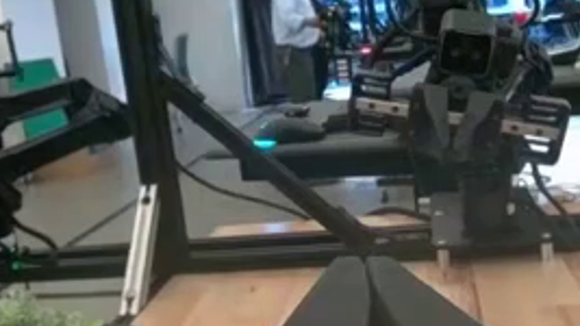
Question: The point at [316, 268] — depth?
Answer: The camera is 78.4cm from the point at [316, 268].

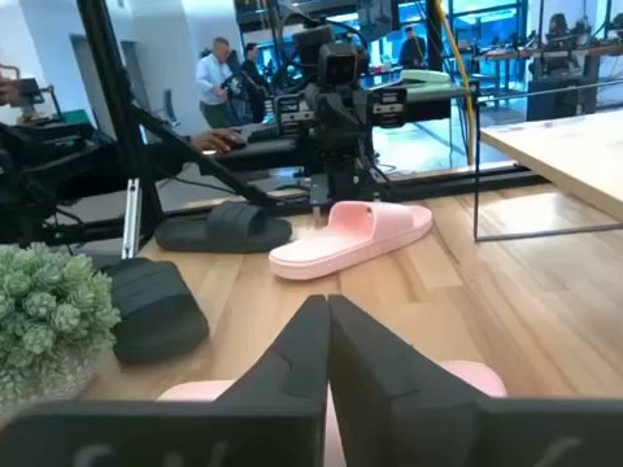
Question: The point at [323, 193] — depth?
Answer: The camera is 76.7cm from the point at [323, 193].

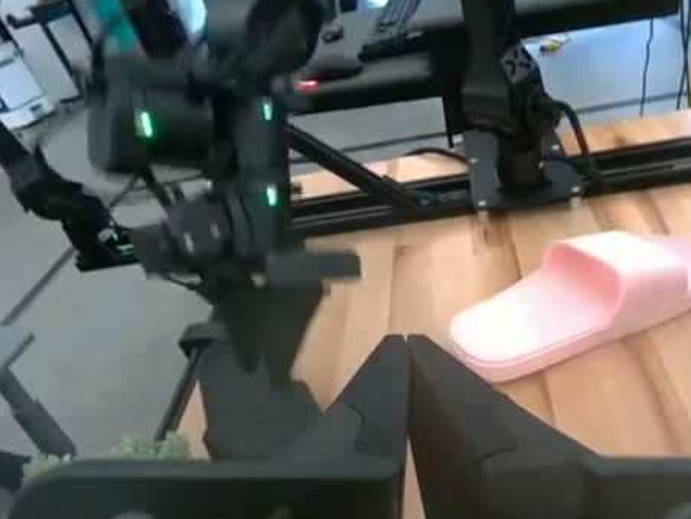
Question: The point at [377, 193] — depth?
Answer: The camera is 61.6cm from the point at [377, 193].

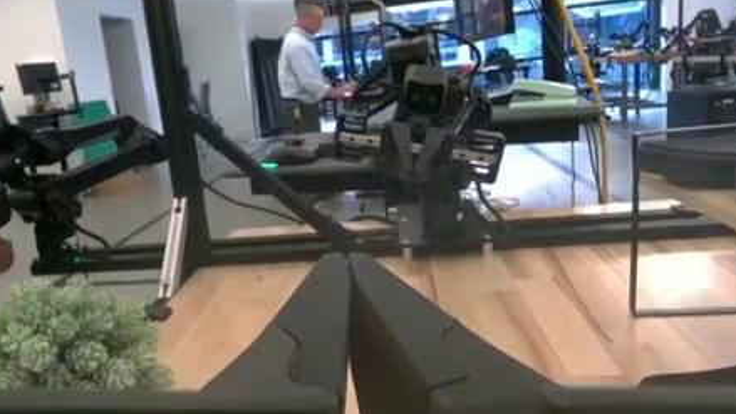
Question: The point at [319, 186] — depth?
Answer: The camera is 115.9cm from the point at [319, 186].

